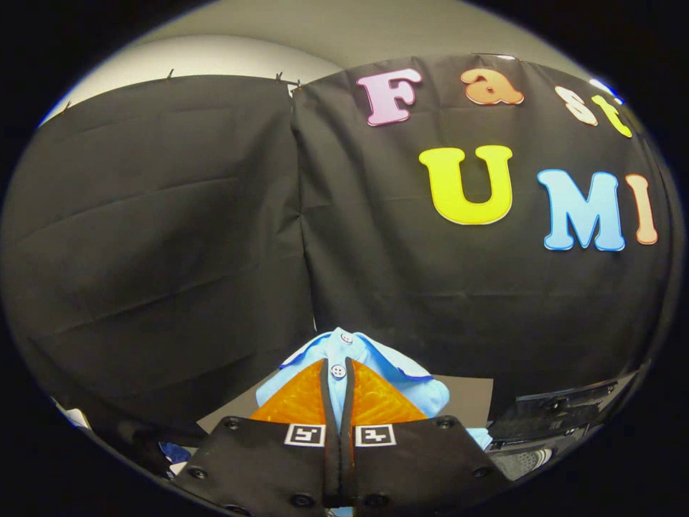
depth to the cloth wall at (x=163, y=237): 21.7 in
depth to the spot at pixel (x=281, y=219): 33.0 in
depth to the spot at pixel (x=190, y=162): 23.2 in
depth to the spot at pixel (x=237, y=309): 29.0 in
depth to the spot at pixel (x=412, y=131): 28.5 in
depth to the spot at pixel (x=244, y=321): 29.6 in
